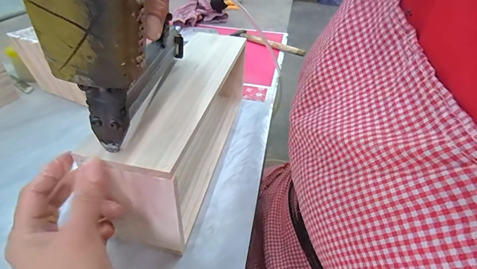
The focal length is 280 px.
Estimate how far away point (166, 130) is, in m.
0.344
